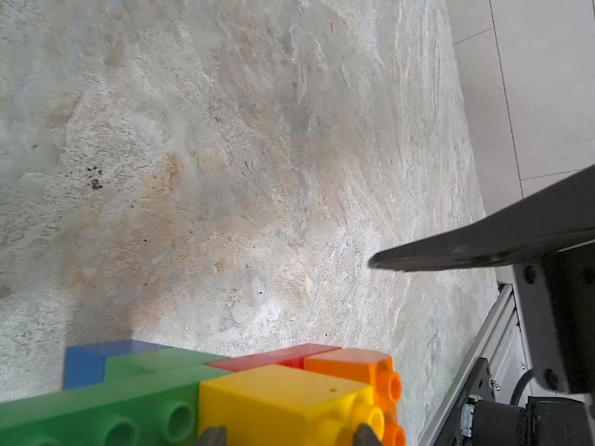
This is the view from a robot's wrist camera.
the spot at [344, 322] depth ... 32.1 cm
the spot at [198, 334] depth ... 21.6 cm
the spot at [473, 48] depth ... 63.1 cm
